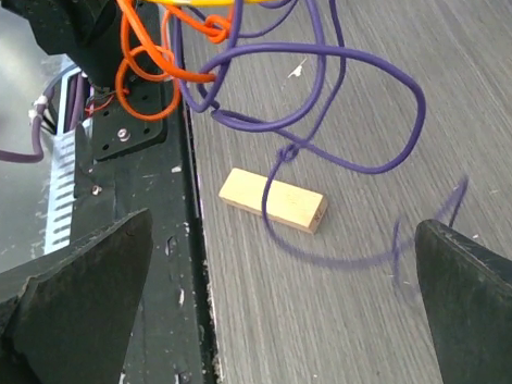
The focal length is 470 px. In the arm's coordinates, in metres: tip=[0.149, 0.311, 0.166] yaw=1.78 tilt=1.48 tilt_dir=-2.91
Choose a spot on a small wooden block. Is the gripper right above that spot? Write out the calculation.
Small wooden block: at (296, 206)
Where the gripper would land: (361, 343)
Offset right in the picture ≈ -0.034 m
Offset up in the picture ≈ 0.087 m
Picture right, in the arm's axes = (cos(yaw), sin(yaw)) = (cos(1.78), sin(1.78)) = (-0.208, 0.978)
Picture up, in the arm's axes = (-sin(yaw), cos(yaw)) = (-0.978, -0.208)
Move = offset right × picture right + offset up × picture up = -0.034 × (-0.208, 0.978) + 0.087 × (-0.978, -0.208) = (-0.078, -0.051) m
Goal = tip + move = (0.149, 0.311) + (-0.078, -0.051) = (0.071, 0.260) m
Distance to move = √((-0.078)² + (-0.051)²) = 0.093 m
Lined up (within 0.02 m)? 0.093 ≥ 0.02, so no
